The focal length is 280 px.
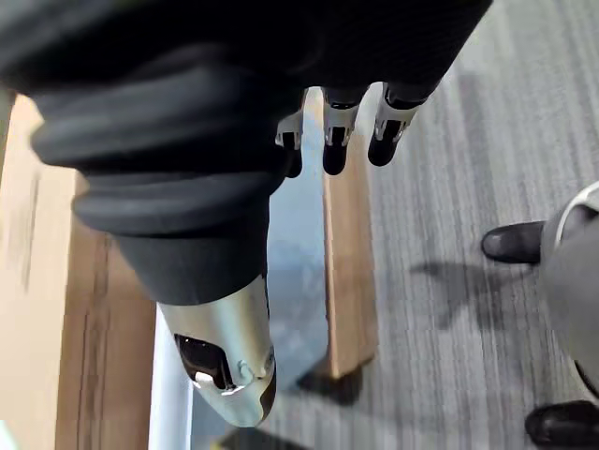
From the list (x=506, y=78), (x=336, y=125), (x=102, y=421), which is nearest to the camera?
(x=336, y=125)

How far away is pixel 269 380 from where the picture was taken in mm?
85

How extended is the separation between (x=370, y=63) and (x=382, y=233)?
23.86 inches

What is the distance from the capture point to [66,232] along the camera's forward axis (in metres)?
0.22

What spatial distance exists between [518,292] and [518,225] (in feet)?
0.41

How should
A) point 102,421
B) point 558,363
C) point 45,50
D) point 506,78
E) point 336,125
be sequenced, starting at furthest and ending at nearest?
point 506,78, point 558,363, point 102,421, point 336,125, point 45,50

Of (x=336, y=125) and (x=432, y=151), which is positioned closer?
(x=336, y=125)

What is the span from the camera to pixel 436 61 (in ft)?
0.23

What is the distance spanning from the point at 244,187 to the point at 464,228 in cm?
61.2

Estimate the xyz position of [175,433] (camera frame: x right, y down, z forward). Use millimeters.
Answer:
(-102, 173, 247)

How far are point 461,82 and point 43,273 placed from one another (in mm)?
737

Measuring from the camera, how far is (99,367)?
228 millimetres

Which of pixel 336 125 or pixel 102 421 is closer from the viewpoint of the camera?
pixel 336 125

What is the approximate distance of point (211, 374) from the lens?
2.82 inches

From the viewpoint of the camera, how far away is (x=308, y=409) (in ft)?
2.33

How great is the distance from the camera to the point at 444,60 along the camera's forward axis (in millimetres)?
72

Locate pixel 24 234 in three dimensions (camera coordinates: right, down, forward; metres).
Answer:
(-0.238, 0.000, 0.250)

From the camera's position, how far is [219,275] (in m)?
0.06

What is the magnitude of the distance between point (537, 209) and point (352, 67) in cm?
60.9

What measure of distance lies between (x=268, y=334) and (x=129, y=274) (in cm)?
21.9

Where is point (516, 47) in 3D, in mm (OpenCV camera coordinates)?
(430, -361, 538)

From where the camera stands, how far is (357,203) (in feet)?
2.11
